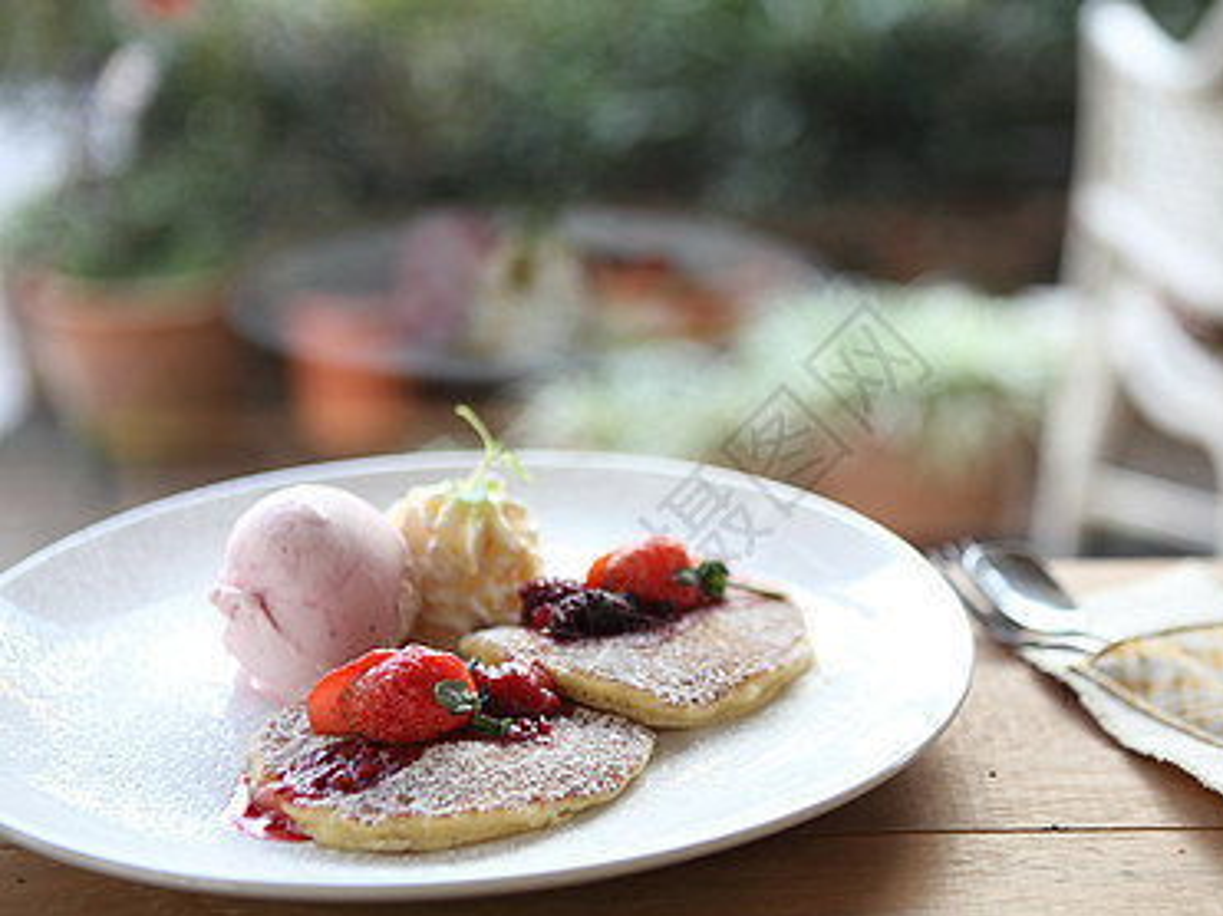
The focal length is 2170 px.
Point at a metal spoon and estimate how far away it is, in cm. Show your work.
Position in the image: (1030, 598)
Endpoints: (960, 548), (1099, 650)
Size in pixels = sqrt((1099 - 960)^2 + (650 - 548)^2) = 172 px
Real size ≈ 5.5 cm
Distance = focal length * real size / size in pixels = 2170 * 5.5 / 172 = 69.4 cm
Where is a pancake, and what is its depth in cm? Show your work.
Position in the image: (443, 782)
Endpoints: (248, 792), (644, 766)
Size in pixels = sqrt((644 - 248)^2 + (792 - 766)^2) = 397 px
Real size ≈ 10.3 cm
Distance = focal length * real size / size in pixels = 2170 * 10.3 / 397 = 56.3 cm
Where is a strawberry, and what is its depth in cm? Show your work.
Position in the image: (393, 696)
Endpoints: (308, 706), (473, 687)
Size in pixels = sqrt((473 - 308)^2 + (706 - 687)^2) = 166 px
Real size ≈ 4.4 cm
Distance = focal length * real size / size in pixels = 2170 * 4.4 / 166 = 57.5 cm
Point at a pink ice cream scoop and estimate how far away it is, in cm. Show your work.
Position in the image: (311, 588)
Endpoints: (245, 670), (374, 509)
Size in pixels = sqrt((374 - 245)^2 + (670 - 509)^2) = 206 px
Real size ≈ 6.1 cm
Distance = focal length * real size / size in pixels = 2170 * 6.1 / 206 = 64.3 cm
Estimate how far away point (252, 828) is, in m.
0.557
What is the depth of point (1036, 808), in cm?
59.7
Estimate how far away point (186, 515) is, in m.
0.693
